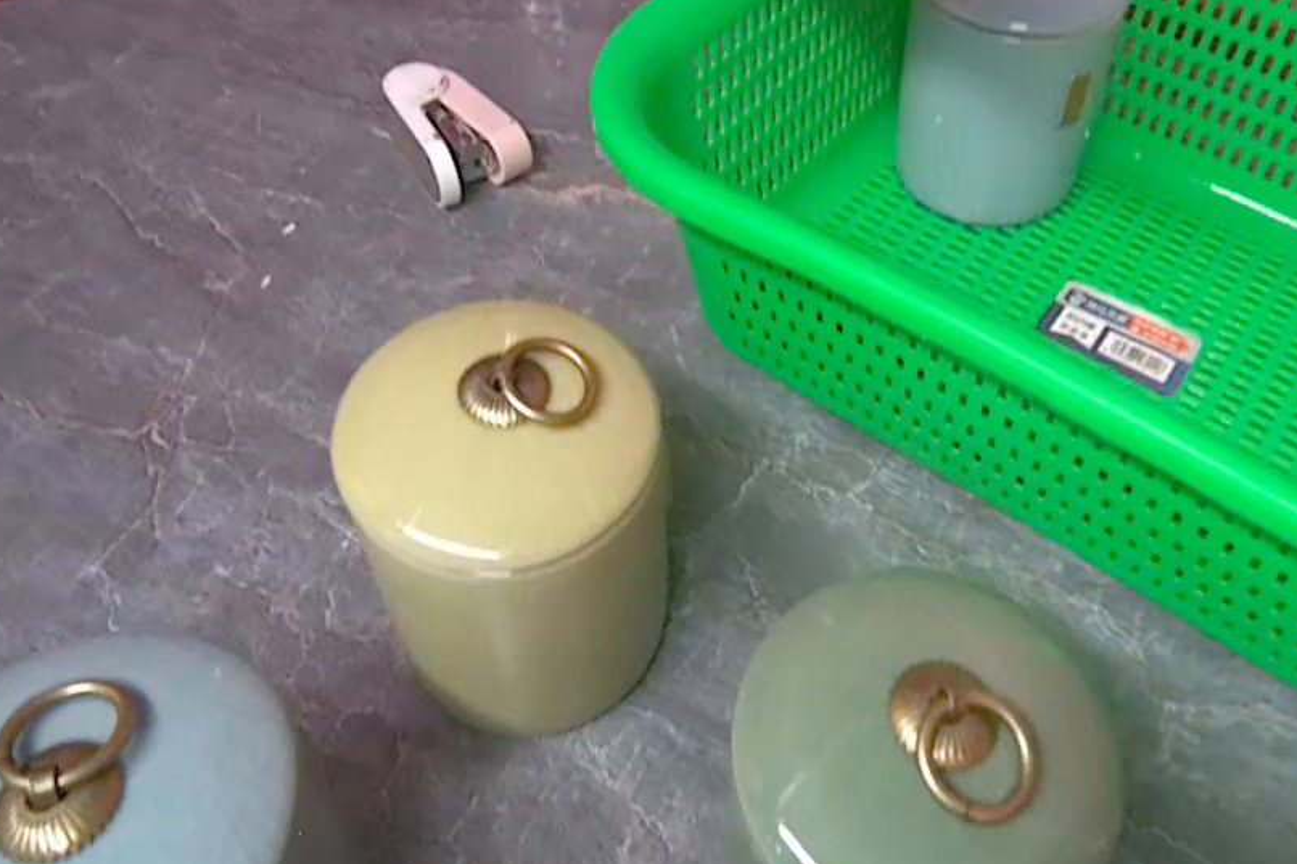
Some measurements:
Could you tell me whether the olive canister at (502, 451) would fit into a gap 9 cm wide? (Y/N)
Y
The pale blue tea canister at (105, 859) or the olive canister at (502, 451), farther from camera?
the olive canister
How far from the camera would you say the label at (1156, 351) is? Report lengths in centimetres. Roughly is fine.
41 cm
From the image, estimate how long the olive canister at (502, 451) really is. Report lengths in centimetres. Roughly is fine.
11 cm
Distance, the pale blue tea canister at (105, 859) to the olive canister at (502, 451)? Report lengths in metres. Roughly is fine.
0.11 m
